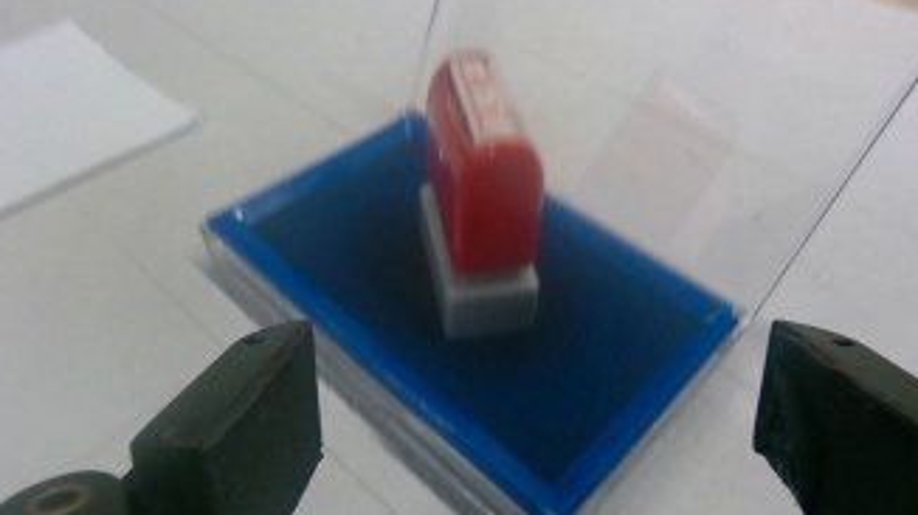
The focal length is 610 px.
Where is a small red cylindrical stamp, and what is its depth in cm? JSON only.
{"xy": [482, 159], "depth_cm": 13.1}
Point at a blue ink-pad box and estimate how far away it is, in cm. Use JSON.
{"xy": [516, 415], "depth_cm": 14.4}
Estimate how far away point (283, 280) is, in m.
0.17
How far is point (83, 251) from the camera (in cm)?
19.1
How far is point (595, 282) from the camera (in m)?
0.17
